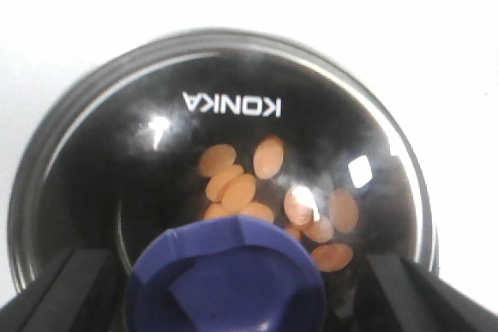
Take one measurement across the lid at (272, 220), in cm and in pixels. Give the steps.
Real size ~ 17.3 cm
Edge pixels: (9, 220), (430, 220)
Size in pixels = 430 - 9 = 421 px
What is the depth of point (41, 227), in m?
0.177
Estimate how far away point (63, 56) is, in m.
0.256
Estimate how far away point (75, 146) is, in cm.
18.0
